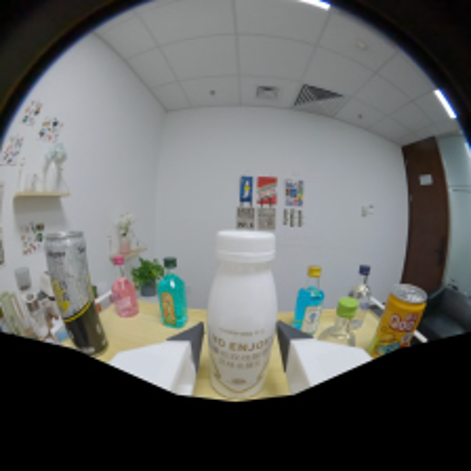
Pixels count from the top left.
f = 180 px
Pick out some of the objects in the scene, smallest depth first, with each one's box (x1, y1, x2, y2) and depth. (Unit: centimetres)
- clear bottle green cap: [336, 296, 360, 320]; 11.4 cm
- blue glass bottle: [292, 265, 324, 334]; 21.1 cm
- clear bottle dark cap: [360, 265, 370, 275]; 21.1 cm
- blue glass bottle: [158, 257, 187, 328]; 22.4 cm
- clear bottle green cap: [164, 257, 177, 269]; 23.1 cm
- pink glass bottle: [111, 257, 139, 318]; 23.2 cm
- green potted plant: [132, 257, 164, 296]; 127.2 cm

